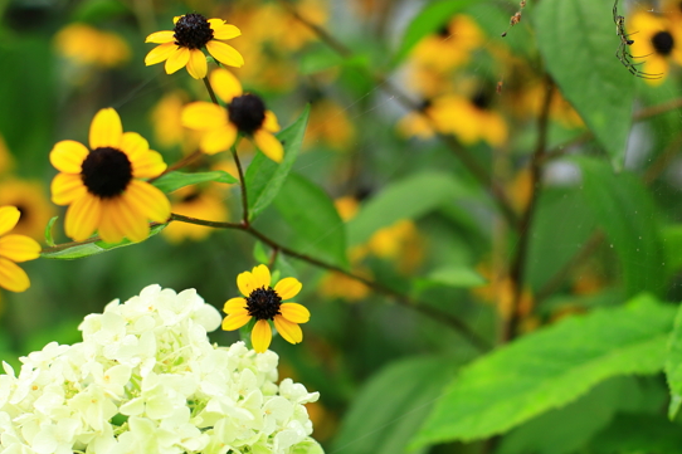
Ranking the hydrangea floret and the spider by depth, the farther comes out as the spider.
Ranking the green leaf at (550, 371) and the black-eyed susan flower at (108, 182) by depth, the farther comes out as the green leaf.
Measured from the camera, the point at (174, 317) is 15.6 inches away.
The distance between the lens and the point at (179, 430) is 14.6 inches.
